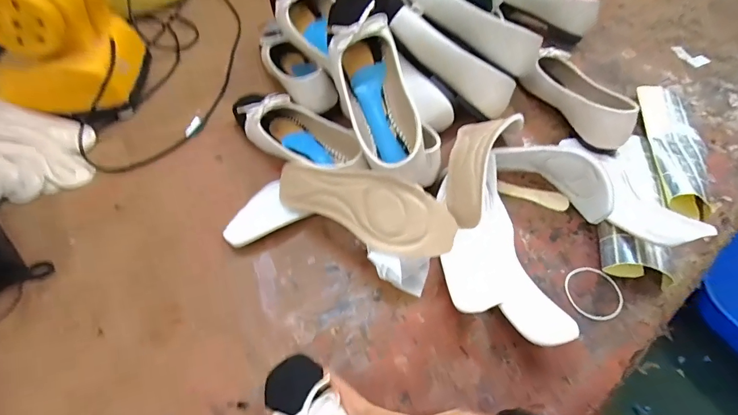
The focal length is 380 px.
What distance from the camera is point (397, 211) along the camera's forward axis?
42.7 cm

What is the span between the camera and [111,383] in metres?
0.390

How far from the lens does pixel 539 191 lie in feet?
1.734

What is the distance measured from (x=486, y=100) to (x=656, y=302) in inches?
13.10

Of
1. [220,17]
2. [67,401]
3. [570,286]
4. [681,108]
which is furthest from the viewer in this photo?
[220,17]

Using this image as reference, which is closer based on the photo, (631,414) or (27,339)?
(27,339)

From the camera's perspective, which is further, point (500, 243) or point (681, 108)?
point (681, 108)

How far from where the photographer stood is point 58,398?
1.227ft

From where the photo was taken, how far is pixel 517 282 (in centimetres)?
43.6

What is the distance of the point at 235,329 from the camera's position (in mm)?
424

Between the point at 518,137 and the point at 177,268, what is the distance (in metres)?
0.505

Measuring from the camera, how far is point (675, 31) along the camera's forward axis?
74.0cm

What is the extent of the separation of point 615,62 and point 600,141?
25.9 cm

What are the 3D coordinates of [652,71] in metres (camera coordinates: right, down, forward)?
(0.510, -0.243, 0.683)

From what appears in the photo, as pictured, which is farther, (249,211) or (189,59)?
(189,59)

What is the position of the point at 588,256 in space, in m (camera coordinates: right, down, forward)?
(0.274, 0.061, 0.474)

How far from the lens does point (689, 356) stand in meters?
1.058

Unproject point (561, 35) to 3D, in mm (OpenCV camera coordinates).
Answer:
(363, -325, 718)

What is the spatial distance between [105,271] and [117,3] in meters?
0.501

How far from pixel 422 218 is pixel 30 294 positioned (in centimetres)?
45.2

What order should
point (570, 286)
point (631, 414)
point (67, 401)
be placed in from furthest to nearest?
point (631, 414)
point (570, 286)
point (67, 401)

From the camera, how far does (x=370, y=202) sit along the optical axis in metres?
0.432

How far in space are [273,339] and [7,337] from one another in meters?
0.279
